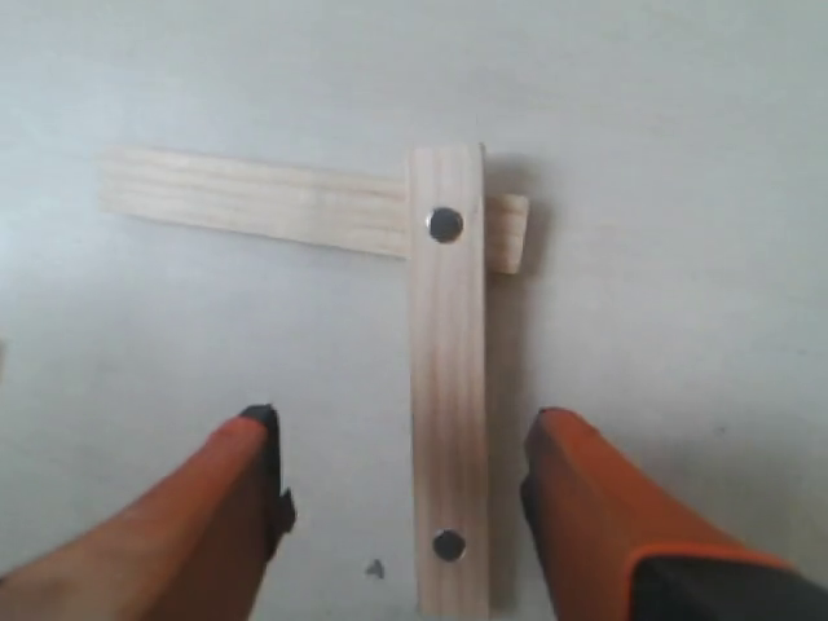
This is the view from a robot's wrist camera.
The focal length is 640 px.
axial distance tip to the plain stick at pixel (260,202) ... 5.5 centimetres.
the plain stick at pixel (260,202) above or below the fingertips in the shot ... Above.
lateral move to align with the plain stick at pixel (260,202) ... Left 3.7 centimetres.
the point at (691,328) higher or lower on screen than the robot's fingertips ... Higher.
